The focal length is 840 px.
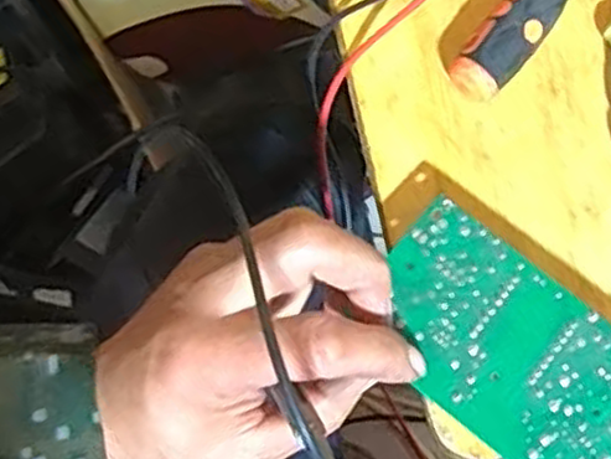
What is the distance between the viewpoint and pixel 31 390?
1.133 feet

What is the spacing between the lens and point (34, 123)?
0.726m

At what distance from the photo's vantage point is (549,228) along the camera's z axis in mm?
367

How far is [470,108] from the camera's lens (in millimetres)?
381

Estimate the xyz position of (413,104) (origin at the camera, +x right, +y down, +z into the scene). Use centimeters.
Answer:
(5.1, -5.7, 38.5)

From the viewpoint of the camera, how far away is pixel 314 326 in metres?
0.302

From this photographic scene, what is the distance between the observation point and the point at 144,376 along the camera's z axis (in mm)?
321

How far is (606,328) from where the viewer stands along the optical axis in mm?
328

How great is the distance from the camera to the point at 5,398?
34.2 centimetres

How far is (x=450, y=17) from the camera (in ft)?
1.283

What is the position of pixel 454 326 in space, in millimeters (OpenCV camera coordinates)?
(61, 39, 336)
